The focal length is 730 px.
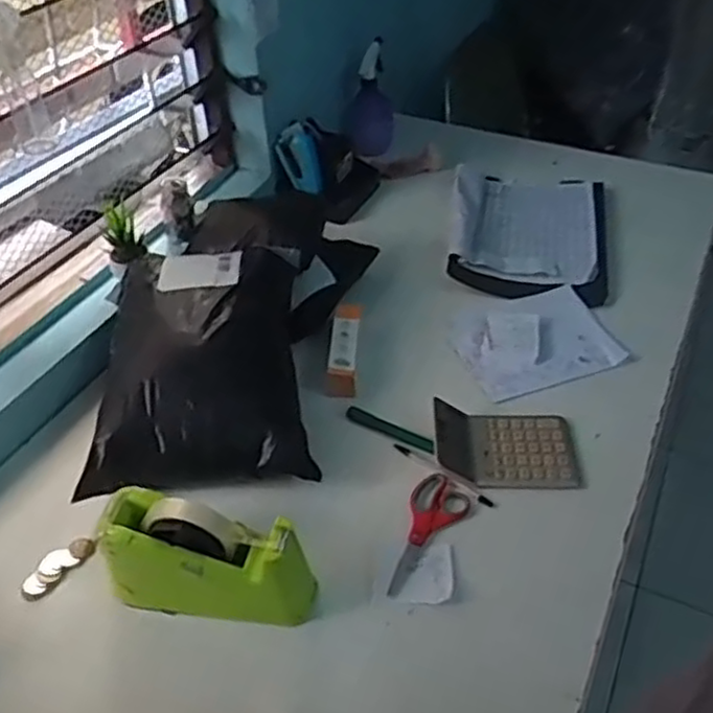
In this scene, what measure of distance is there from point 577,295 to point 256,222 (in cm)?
47.3

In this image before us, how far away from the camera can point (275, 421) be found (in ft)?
2.698

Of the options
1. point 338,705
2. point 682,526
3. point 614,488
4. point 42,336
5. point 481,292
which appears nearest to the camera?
point 338,705

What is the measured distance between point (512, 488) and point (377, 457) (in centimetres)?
16.1

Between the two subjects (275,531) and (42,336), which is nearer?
(275,531)

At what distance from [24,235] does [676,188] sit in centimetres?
104.0

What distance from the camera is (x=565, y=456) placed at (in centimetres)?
84.7

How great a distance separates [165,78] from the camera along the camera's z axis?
124.1 cm

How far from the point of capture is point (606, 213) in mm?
1214

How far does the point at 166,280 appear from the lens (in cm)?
90.8

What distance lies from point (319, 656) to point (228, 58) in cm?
87.1

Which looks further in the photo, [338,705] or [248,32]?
[248,32]

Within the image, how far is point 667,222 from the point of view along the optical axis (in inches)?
46.21

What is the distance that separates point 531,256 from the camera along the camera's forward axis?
1138 millimetres

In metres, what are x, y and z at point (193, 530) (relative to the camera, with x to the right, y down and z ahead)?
(-0.152, 0.162, 0.683)

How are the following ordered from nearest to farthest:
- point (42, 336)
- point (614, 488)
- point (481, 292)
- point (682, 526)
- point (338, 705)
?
point (338, 705)
point (614, 488)
point (42, 336)
point (481, 292)
point (682, 526)

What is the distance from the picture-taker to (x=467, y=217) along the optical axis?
3.921ft

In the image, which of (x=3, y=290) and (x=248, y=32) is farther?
(x=248, y=32)

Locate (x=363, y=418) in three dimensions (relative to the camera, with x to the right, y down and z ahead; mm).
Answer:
(8, 77, 911)

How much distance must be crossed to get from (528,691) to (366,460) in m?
0.311

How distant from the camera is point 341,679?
0.687 m

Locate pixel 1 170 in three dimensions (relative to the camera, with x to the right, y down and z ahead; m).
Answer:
(-0.492, -0.257, 1.014)

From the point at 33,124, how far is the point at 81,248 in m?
0.249
